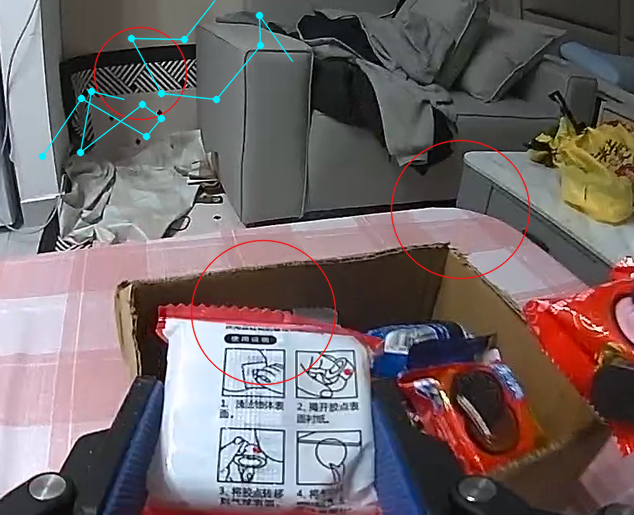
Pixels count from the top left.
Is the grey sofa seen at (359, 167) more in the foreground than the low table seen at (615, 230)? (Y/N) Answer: N.
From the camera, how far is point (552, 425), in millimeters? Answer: Looking through the camera, point (552, 425) is about 305 mm away.
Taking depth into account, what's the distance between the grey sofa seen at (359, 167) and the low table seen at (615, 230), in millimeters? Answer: The estimated distance from the low table seen at (615, 230) to the grey sofa seen at (359, 167) is 989 mm.
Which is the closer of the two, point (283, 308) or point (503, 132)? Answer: Comparing how far point (283, 308) and point (503, 132) are from the camera, the nearer is point (283, 308).
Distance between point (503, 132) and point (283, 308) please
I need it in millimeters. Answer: The Euclidean distance from point (503, 132) to point (283, 308) measures 1929 mm.
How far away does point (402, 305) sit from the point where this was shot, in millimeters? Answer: Point (402, 305) lies at roughly 408 mm from the camera.
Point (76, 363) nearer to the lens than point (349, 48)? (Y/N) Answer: Y.
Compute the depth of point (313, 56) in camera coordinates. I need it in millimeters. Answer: The estimated depth of point (313, 56) from the camera is 1614 mm.
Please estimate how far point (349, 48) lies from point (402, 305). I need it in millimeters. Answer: In the real scene, point (349, 48) and point (402, 305) are separated by 1665 mm, point to point.
